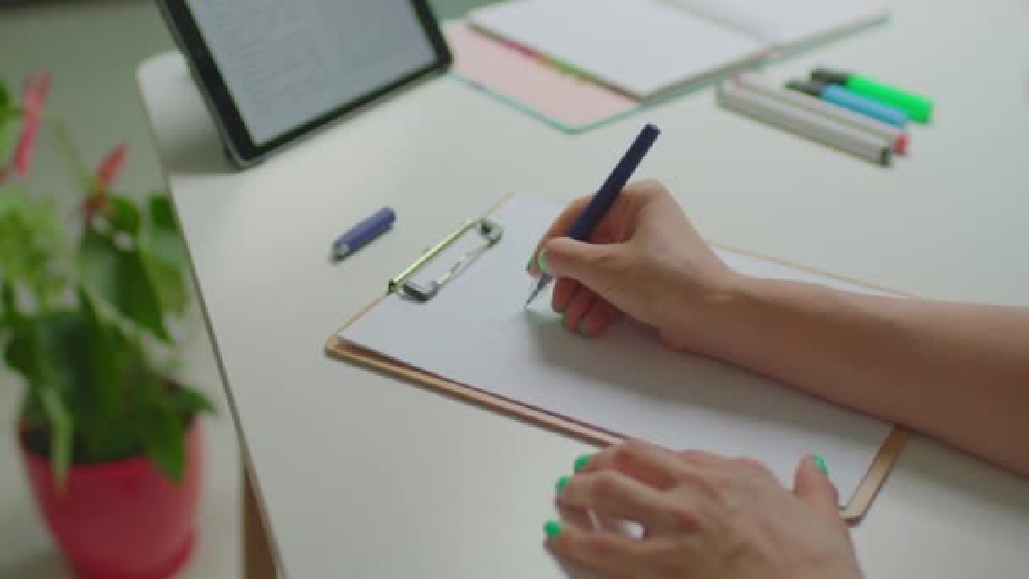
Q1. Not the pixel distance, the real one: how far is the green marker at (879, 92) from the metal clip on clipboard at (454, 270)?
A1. Straight line: 38.8 centimetres.

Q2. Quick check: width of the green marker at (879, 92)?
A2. The green marker at (879, 92): about 1.2 centimetres.

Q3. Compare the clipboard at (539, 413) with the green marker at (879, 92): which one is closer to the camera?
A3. Should be the clipboard.

